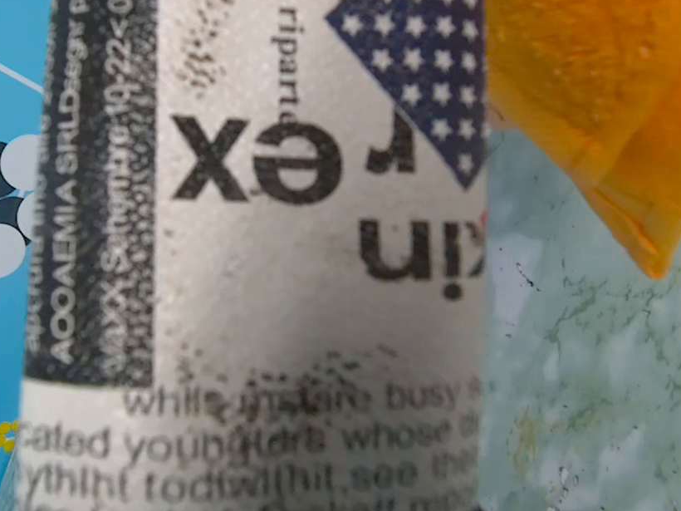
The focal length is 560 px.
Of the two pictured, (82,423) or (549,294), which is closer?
(82,423)

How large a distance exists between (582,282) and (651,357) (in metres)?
0.034

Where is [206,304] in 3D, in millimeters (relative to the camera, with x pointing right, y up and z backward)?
(-16, -5, -63)

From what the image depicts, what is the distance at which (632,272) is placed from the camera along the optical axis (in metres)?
0.245

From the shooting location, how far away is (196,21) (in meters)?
0.063

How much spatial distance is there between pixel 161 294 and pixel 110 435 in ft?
0.052

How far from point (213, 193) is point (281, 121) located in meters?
0.012

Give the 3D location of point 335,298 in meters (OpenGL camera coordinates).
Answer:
(-0.001, -0.004, -0.069)

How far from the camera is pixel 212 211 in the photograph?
64mm

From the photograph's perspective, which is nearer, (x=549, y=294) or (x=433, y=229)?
(x=433, y=229)

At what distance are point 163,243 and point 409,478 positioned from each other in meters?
0.040

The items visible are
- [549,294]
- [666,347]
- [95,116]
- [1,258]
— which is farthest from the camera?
[1,258]

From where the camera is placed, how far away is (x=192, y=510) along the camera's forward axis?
64 mm

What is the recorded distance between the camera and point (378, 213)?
2.80 inches

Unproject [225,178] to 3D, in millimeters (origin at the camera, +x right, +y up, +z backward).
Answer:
(-14, 9, -65)

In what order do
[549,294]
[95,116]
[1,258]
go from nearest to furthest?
[95,116] → [549,294] → [1,258]

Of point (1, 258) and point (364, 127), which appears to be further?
point (1, 258)

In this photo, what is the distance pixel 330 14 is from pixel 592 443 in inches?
8.63

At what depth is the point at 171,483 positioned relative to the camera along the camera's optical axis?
6.3 centimetres

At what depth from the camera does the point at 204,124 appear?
64mm

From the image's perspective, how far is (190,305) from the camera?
0.205 ft

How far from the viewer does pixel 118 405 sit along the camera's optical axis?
61mm
